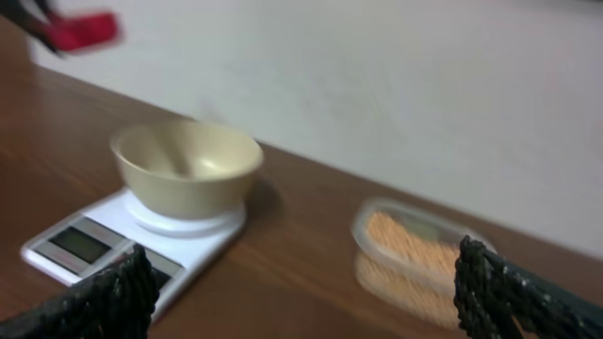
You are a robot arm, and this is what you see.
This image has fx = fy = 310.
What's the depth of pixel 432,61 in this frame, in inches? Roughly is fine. 20
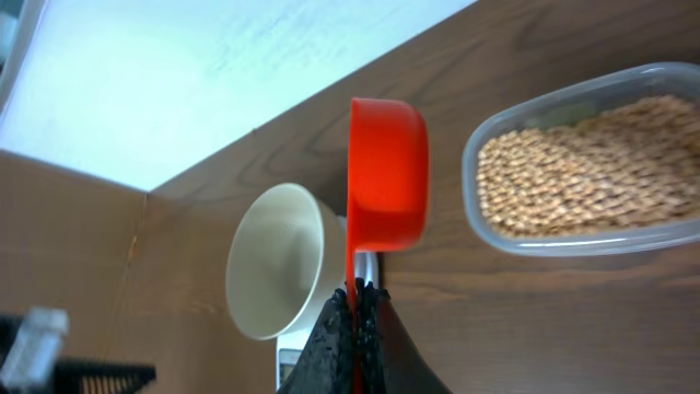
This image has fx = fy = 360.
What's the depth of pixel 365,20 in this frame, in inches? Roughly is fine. 18
